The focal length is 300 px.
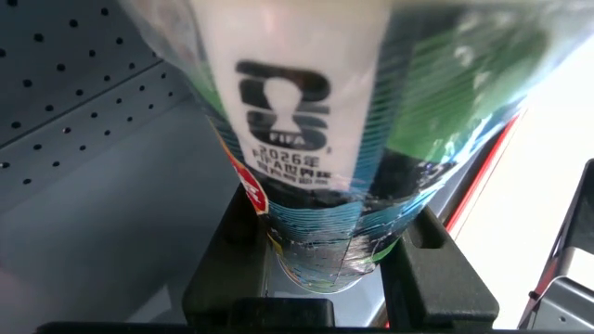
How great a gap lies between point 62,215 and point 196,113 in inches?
6.16

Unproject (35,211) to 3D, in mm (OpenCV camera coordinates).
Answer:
(-223, 34, 258)

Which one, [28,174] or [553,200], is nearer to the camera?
[28,174]

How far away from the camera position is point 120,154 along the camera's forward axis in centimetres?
29.9

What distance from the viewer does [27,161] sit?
250 mm

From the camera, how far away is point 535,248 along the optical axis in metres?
0.421

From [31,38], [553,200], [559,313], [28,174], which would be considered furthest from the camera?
[553,200]

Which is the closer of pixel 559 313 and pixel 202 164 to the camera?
pixel 202 164

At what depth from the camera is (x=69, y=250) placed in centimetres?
23.9

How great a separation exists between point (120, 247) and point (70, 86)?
13.7 centimetres

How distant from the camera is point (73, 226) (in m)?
0.251

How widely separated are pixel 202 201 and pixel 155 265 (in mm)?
65

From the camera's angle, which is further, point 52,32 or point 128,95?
point 128,95

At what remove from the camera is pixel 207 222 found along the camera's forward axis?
0.264m

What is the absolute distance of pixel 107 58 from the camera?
25.6cm

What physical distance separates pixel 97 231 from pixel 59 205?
0.047 meters

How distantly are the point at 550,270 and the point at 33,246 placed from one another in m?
0.559

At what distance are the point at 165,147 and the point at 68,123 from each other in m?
0.082

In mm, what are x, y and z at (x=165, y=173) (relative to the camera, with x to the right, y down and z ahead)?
(-125, 3, 290)

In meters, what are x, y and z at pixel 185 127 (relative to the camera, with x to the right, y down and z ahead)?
(-0.119, -0.047, 0.325)

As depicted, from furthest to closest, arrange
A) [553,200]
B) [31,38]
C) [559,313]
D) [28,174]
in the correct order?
[553,200] → [559,313] → [28,174] → [31,38]

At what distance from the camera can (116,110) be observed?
288 millimetres

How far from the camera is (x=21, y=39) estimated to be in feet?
0.676
